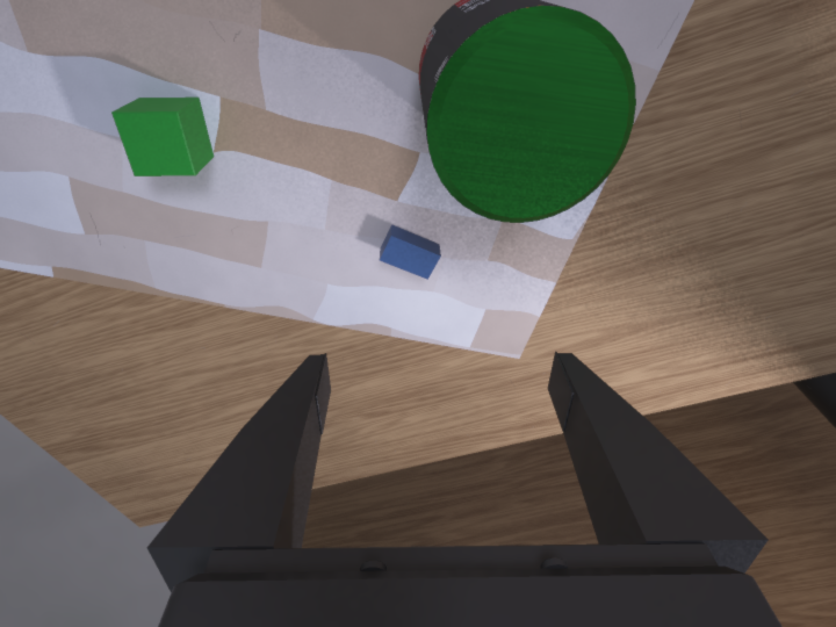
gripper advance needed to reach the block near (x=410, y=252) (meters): 0.153
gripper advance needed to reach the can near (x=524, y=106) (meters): 0.055
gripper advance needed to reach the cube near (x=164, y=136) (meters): 0.132
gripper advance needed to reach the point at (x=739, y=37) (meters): 0.166
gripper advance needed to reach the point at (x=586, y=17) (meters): 0.057
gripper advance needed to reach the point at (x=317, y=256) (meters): 0.169
